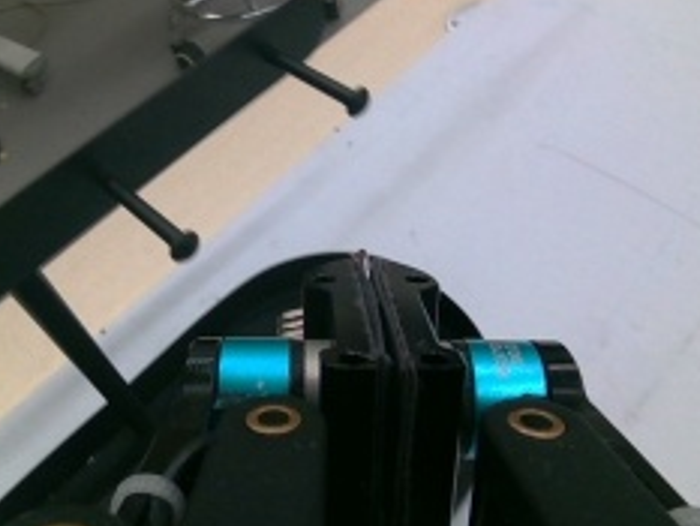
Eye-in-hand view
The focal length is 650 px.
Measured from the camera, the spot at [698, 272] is 14.7 inches away.
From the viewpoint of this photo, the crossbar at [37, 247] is 6.8 inches away.
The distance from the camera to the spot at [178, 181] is 17.3 inches.
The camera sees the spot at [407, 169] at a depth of 16.5 inches.
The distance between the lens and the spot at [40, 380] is 13.8 inches.
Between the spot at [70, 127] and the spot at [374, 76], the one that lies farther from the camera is the spot at [70, 127].
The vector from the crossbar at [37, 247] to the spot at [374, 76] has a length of 14.1 inches.
